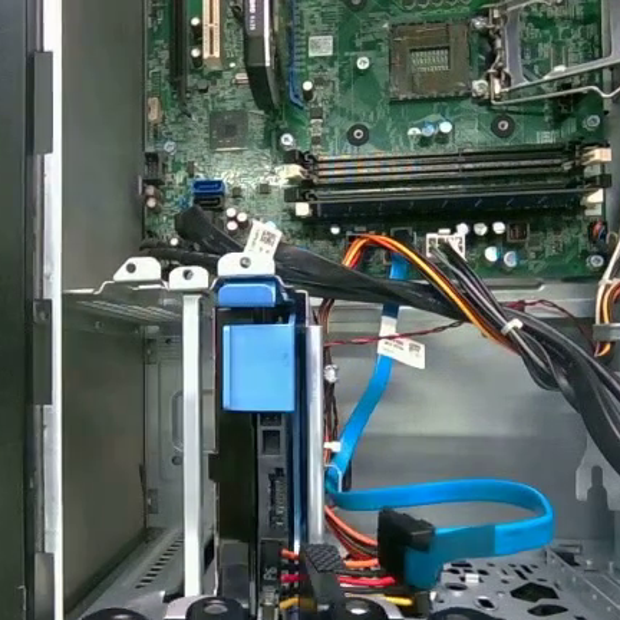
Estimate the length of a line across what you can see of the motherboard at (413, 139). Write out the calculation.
True size: about 24.4 cm
Opposite edges: (147, 139), (603, 139)
Apparent size = 603 - 147 = 456 px
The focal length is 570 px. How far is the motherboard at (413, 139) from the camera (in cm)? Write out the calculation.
Depth = focal length * true size / apparent size = 570 * 24.4 / 456 = 30.5 cm
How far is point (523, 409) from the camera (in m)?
0.312
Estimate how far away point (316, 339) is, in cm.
18.2
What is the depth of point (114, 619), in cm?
10.9
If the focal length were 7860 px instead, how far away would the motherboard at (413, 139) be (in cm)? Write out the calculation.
Depth = focal length * true size / apparent size = 7860 * 24.4 / 456 = 420.6 cm
